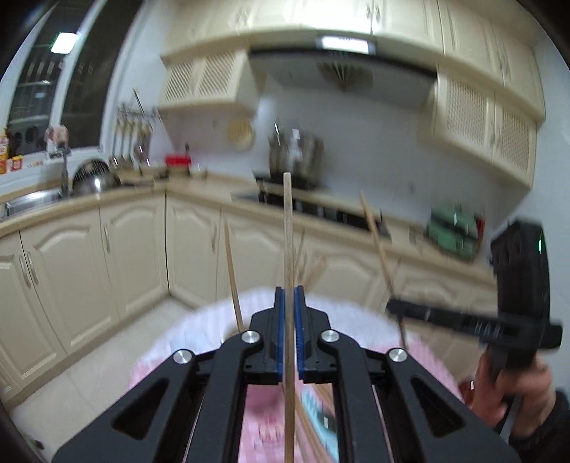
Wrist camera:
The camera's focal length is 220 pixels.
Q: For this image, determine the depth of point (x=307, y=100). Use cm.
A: 123.9 cm
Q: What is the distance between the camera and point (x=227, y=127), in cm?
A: 144.5 cm
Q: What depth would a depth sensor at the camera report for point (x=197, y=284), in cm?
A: 119.3 cm
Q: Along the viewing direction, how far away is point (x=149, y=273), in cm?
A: 110.4 cm
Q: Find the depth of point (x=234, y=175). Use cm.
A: 155.7 cm
